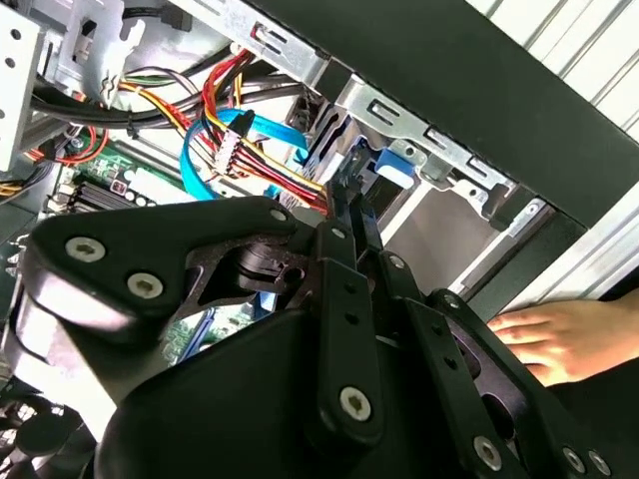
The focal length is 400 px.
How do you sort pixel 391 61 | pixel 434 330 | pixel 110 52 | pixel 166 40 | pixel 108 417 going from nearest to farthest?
pixel 108 417
pixel 434 330
pixel 391 61
pixel 110 52
pixel 166 40

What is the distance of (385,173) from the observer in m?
0.165

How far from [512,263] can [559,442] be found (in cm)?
10.7

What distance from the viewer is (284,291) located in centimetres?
11.5

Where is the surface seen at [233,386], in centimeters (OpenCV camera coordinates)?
(-1.4, 2.5, 6.6)

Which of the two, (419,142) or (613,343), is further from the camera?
(613,343)

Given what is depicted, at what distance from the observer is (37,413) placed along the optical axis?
13.39 inches

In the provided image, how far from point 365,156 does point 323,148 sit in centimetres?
4.7

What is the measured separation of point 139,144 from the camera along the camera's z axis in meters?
0.310

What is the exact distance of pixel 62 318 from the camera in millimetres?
67

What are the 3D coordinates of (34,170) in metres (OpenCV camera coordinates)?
(-0.228, -0.054, 0.313)

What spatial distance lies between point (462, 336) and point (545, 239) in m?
0.087

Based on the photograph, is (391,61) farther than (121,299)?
Yes

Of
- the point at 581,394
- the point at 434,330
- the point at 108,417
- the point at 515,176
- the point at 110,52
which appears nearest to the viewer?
the point at 108,417

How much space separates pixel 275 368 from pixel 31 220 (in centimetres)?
35.4

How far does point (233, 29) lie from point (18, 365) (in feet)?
0.364

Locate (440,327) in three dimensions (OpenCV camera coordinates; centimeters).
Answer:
(3.0, 2.2, 9.5)

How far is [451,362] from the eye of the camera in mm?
87

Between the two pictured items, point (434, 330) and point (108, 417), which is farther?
point (434, 330)

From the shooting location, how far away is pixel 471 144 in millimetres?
147

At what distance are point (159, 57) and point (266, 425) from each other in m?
0.293

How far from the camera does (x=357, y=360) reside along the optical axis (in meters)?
0.073

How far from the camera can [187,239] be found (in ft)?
0.278
